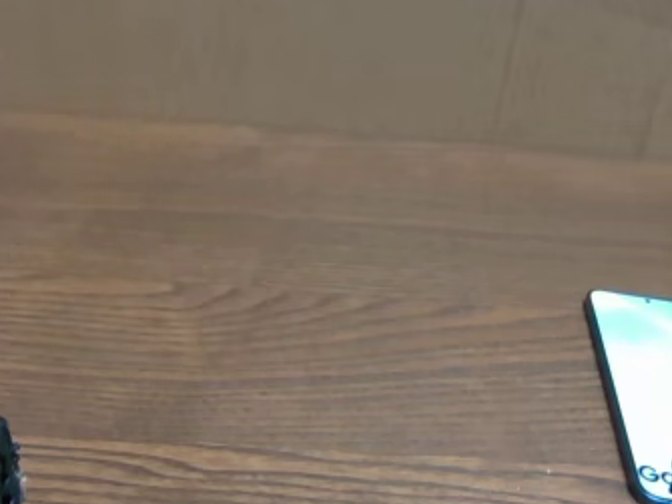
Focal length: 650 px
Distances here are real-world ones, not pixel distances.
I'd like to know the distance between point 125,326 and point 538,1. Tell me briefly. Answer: Estimated: 43.7 cm.
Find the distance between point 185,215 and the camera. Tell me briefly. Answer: Estimated at 46.8 cm.
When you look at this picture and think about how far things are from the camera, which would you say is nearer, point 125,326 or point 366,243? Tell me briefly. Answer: Point 125,326, I think.
